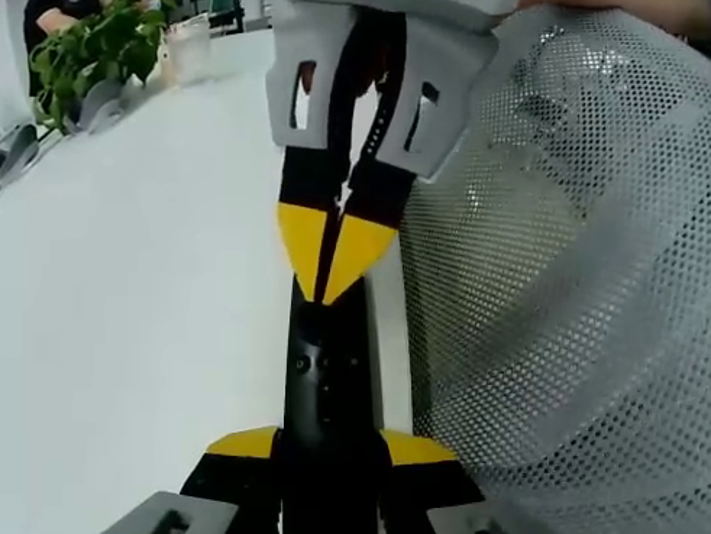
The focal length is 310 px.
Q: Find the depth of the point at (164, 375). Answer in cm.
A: 13.2
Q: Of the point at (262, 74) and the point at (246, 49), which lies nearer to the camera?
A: point at (262, 74)
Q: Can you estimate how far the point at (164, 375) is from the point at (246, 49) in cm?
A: 90.7
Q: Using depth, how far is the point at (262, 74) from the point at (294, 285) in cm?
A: 49.5
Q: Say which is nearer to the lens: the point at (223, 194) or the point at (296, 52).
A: point at (296, 52)
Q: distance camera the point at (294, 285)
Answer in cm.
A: 16.1
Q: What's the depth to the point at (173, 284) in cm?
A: 16.9
